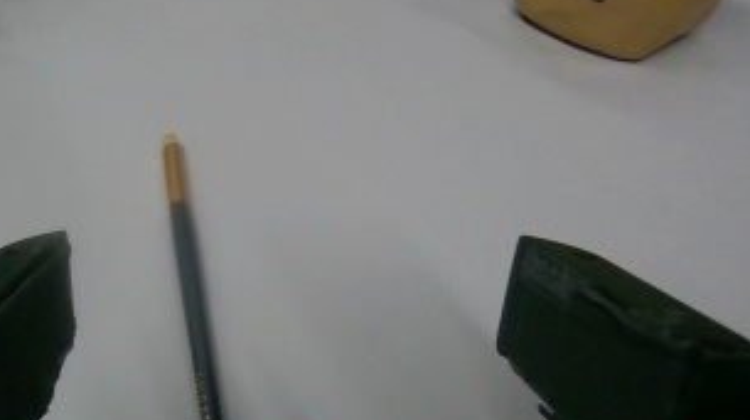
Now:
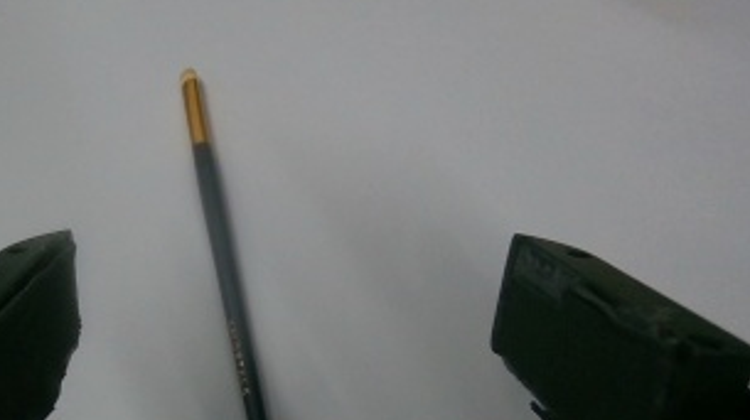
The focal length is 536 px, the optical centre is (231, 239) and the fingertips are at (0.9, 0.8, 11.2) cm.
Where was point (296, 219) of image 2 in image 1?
[267, 276]
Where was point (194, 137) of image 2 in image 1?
[172, 196]
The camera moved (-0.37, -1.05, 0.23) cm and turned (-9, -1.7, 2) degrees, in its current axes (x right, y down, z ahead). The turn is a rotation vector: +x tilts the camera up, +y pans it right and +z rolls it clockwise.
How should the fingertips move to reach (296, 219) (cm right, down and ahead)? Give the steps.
Same point in image 1: (267, 276)
Lens distortion: small
Corrected for the turn = (267, 276) rotated by (9, 1.7, -2) degrees = (283, 190)
Disparity in y = 190 − 219 = -29 px
Pixels from centre = 190 − 239 = -49 px
Depth = (focal length × move down − pixels from centre × move ahead) / disparity = (536 × (-1.05) − (-49) × 0.23) / (-29) = (-562.8 − (-11.27)) / (-29) = -551.53 / (-29) = 19.0 cm
Right of the camera = (x − centre x) × depth / focal length = (296 − 231) × 19.0 / 536 = 2.3 cm
Down from the camera = (y − centre y) × depth / focal length = (219 − 239) × 19.0 / 536 = -0.7 cm
Offset = (right, down, depth) − fingertips = (2.3, -0.7, 19.0) − (0.9, 0.8, 11.2) = (1.4, -1.5, 7.8) cm
Between the fingers? no
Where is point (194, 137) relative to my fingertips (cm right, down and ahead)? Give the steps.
Same point in image 1: (172, 196)
Lens distortion: small
Corrected for the turn = (172, 196) rotated by (9, 1.7, -2) degrees = (184, 112)
Disparity in y = 112 − 137 = -25 px
Pixels from centre = 112 − 239 = -127 px
Depth = (focal length × move down − pixels from centre × move ahead) / disparity = (536 × (-1.05) − (-127) × 0.23) / (-25) = (-562.8 − (-29.21)) / (-25) = -533.59 / (-25) = 21.3 cm
Right of the camera = (x − centre x) × depth / focal length = (194 − 231) × 21.3 / 536 = -1.5 cm
Down from the camera = (y − centre y) × depth / focal length = (137 − 239) × 21.3 / 536 = -4.1 cm
Offset = (right, down, depth) − fingertips = (-1.5, -4.1, 21.3) − (0.9, 0.8, 11.2) = (-2.4, -4.9, 10.1) cm
Between the fingers? no
